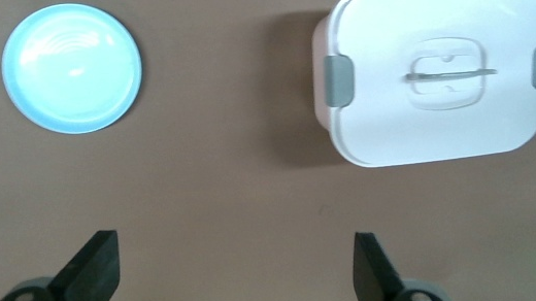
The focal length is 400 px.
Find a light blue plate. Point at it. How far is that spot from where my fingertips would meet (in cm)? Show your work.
Where the fingertips would meet: at (235, 254), depth ≈ 16.4 cm
Light blue plate: at (70, 63), depth ≈ 57.9 cm
Forward = object depth − fingertip depth = 57.9 − 16.4 = 41.5 cm
Right of the fingertips ≈ -26.7 cm
Down from the fingertips ≈ -12.0 cm
Distance = √(forward² + right² + down²) = √(41.5² + (-26.7)² + (-12.0)²) = 50.8 cm
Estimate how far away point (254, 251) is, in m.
0.676
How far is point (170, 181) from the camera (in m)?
0.634
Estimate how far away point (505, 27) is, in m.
0.547
